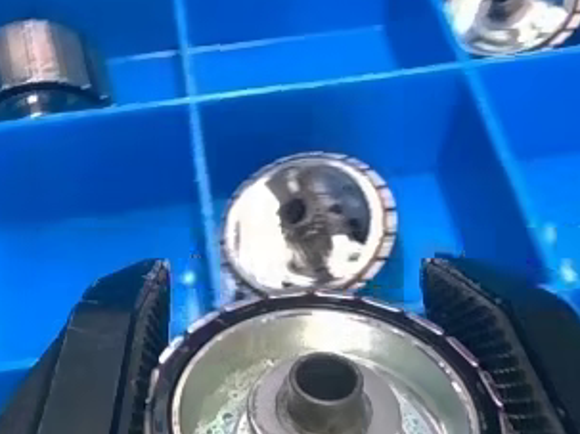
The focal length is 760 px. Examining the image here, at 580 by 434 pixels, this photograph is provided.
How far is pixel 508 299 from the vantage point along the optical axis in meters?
0.085

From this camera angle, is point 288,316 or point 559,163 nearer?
point 288,316

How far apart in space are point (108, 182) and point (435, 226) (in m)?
0.071

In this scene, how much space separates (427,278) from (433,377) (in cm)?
2.2

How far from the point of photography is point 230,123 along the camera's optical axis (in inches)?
5.96

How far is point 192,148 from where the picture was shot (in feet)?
0.497

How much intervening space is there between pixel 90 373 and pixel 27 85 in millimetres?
94

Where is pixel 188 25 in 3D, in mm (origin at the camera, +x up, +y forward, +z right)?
(48, 185, -25)

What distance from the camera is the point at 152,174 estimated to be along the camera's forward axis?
0.517 feet

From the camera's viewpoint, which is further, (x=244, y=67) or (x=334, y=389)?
(x=244, y=67)

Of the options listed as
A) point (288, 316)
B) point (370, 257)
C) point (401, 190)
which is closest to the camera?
point (288, 316)

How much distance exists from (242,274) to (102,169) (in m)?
0.038

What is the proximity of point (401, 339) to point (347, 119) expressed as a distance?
0.081 metres

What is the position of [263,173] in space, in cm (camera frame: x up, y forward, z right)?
(0.9, 15.1, -0.6)

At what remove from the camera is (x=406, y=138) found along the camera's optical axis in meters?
0.165

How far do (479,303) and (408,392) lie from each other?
1.4 centimetres

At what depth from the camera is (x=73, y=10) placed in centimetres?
17.5

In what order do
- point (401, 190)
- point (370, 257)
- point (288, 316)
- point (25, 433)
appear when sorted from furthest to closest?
point (401, 190)
point (370, 257)
point (288, 316)
point (25, 433)

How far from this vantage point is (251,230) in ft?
0.479

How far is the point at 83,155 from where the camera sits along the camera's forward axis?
0.487 ft

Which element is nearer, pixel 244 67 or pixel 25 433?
pixel 25 433

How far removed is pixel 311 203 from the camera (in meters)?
0.150

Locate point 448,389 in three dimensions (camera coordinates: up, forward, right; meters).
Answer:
(-0.017, 0.079, 0.016)
